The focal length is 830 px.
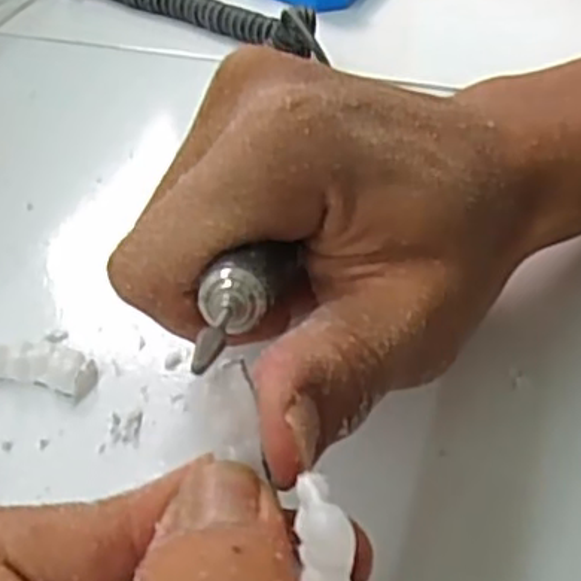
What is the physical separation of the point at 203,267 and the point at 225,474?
5.4cm

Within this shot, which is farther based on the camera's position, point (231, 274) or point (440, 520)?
point (440, 520)

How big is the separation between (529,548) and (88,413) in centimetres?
12.4

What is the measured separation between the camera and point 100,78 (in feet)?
1.340

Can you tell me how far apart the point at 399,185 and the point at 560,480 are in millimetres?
94

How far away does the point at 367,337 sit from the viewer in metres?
0.177

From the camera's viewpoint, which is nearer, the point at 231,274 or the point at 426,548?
the point at 231,274

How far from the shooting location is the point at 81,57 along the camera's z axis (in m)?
0.426

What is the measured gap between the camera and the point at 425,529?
22.3cm

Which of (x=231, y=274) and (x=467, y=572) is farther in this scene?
(x=467, y=572)

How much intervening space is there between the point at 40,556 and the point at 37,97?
0.987ft

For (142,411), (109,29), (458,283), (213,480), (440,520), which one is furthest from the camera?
(109,29)

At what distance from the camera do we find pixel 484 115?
0.774 feet

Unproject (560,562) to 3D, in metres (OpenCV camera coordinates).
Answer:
(0.064, 0.064, 0.217)

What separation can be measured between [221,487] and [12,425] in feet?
0.401

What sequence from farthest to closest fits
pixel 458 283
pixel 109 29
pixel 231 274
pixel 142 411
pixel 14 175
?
pixel 109 29, pixel 14 175, pixel 142 411, pixel 458 283, pixel 231 274

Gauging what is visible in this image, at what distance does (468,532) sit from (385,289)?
0.232ft

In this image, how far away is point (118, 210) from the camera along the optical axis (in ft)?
1.078

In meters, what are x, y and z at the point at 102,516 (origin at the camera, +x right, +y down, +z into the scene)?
(-0.032, 0.038, 0.146)

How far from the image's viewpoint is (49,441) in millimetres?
243

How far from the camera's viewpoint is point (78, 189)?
1.100 ft

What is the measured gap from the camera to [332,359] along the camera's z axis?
0.167 metres

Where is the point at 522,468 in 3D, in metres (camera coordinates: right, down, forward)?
(0.061, 0.046, 0.236)
